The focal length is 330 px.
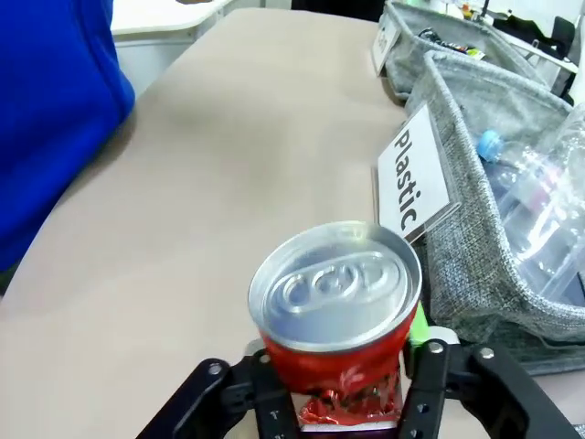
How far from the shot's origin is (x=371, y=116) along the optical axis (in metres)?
0.368

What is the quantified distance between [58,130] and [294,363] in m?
0.283

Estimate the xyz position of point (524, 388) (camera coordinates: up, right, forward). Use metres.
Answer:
(-0.045, 0.064, 0.067)

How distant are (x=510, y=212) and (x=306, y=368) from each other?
0.283 meters

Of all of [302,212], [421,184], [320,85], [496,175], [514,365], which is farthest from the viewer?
[320,85]

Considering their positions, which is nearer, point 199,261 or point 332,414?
point 332,414

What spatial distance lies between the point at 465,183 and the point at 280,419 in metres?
0.158

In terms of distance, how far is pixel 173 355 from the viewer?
0.599 feet

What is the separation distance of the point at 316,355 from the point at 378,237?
4.2 cm

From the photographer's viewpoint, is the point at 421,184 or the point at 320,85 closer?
the point at 421,184

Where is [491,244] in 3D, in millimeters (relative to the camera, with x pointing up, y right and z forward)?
(-10, 95, 139)

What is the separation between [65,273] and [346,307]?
22.2cm

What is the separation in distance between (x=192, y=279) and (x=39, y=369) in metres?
0.130

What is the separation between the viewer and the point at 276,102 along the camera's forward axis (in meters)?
0.369

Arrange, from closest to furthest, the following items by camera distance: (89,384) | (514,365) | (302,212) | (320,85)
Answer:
(514,365)
(89,384)
(302,212)
(320,85)

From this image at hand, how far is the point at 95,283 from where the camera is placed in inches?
8.12

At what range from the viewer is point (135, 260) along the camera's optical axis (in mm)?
222

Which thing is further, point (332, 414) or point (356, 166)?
point (356, 166)

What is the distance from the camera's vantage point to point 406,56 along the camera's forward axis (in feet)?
1.164

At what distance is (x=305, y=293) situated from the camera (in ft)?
0.299

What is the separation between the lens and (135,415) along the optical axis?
0.508 ft

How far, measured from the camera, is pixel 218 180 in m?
0.279

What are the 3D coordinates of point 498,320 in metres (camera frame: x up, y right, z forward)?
(-0.057, 0.122, 0.164)
